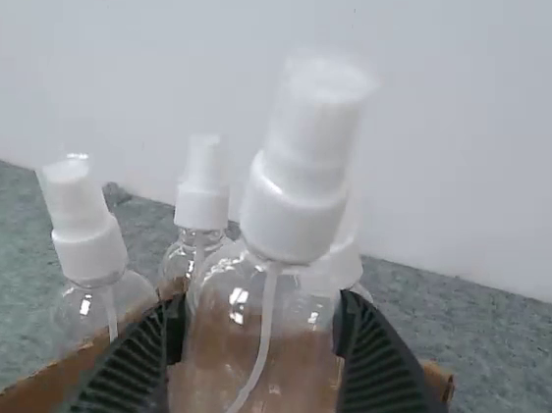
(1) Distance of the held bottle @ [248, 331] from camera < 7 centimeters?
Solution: no
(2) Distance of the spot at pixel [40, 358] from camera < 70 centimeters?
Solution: yes
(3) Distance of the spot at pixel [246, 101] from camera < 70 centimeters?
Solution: yes
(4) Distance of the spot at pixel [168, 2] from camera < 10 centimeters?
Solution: no
